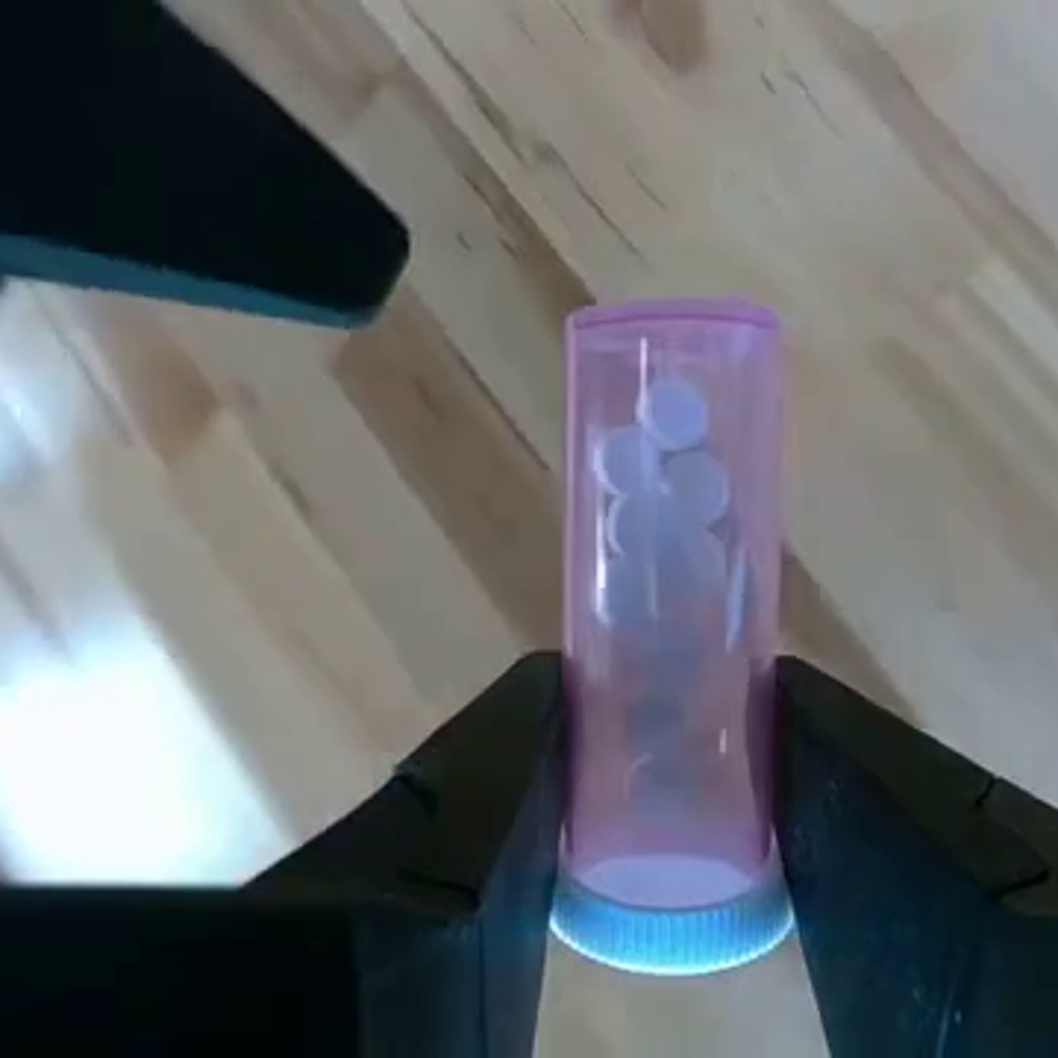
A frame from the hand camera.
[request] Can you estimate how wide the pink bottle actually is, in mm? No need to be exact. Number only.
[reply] 22
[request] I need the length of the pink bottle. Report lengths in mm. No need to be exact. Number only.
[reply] 68
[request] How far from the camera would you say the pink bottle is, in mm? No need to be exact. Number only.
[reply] 96
